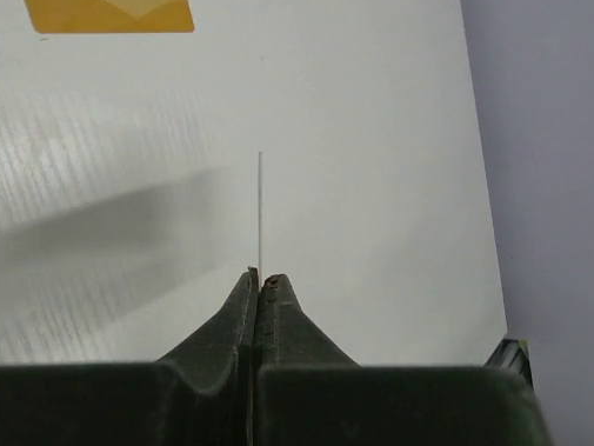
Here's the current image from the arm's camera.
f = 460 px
**Question:** camera to the spot at pixel 2,141 distance pls
(Unit: meters) Just the number.
**Answer:** 0.177

**Question:** Estimate depth: the spot at pixel 562,126. (Unit: meters) Just the number.
**Answer:** 0.529

**Question:** Pick the nearer of the spot at pixel 393,225 and the spot at pixel 315,304.
**Answer:** spot at pixel 315,304

**Question:** What's the 3D distance the spot at pixel 481,101 to the spot at pixel 393,225? (Unit: meters) Just the number.
**Answer:** 0.276

